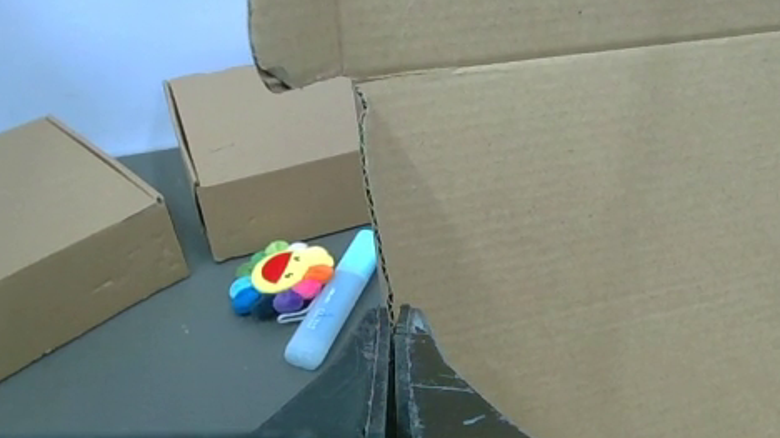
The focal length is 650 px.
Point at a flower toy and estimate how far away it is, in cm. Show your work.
Location: (284, 277)
Edge pixels: (235, 280), (329, 280)
Apparent size = 329 − 235 = 94 px
True size ≈ 6.5 cm
Distance from the camera = focal length × true size / apparent size = 650 × 6.5 / 94 = 44.9 cm
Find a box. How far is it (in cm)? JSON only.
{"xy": [2, 247], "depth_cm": 38.6}
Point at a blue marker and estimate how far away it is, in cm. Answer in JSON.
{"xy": [309, 347], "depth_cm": 38.2}
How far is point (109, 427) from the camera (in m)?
0.357
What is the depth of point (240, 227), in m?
0.454
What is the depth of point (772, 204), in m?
0.213
